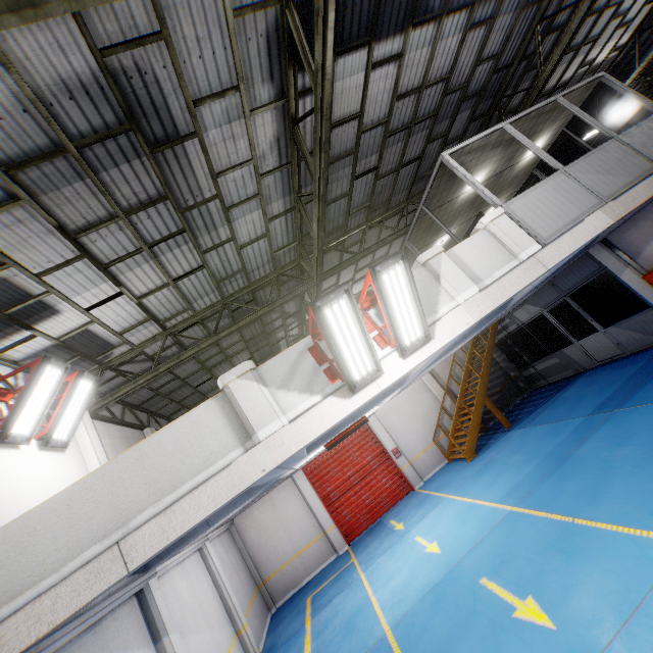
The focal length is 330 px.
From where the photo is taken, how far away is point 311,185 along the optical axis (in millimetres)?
8594

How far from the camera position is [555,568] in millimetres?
5297

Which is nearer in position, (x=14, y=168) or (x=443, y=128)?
(x=14, y=168)

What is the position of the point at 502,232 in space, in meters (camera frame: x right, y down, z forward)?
(3.43, -1.84, 6.37)

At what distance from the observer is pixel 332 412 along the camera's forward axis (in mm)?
4883

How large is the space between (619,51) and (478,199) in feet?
31.9

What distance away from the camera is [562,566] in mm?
5238

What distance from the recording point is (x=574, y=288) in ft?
41.3

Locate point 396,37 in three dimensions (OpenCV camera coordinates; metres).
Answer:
(1.42, -5.87, 6.63)

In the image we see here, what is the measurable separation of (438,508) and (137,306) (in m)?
11.3

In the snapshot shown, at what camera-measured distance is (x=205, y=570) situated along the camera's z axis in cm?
1004

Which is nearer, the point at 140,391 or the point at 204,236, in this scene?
the point at 204,236

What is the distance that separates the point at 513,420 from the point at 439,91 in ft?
43.0

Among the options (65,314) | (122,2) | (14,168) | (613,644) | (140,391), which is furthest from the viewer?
(140,391)

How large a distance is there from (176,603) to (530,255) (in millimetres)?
10964

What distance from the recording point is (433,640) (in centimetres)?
571

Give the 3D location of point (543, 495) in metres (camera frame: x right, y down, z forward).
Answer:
(4.98, 3.87, 7.49)

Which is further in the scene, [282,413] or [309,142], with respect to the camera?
[309,142]

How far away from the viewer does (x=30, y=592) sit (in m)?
3.98

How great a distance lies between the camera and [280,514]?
14.6 m

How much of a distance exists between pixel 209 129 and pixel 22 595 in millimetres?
7243

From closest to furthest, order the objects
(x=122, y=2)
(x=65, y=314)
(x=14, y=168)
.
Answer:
(x=122, y=2)
(x=14, y=168)
(x=65, y=314)

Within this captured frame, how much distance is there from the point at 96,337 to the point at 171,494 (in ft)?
18.9
